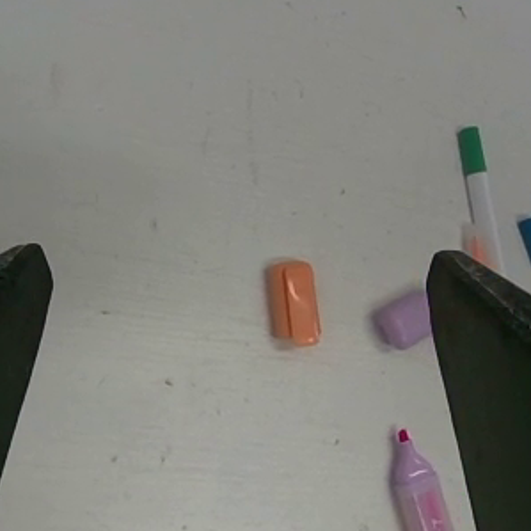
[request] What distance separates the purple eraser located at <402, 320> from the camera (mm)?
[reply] 378 millimetres
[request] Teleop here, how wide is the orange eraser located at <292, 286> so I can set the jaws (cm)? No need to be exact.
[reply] 2 centimetres
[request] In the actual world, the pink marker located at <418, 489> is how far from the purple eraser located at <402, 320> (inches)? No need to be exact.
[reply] 3 inches
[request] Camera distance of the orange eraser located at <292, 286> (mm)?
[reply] 367 millimetres
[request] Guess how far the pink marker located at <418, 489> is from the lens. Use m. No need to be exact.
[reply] 0.36 metres
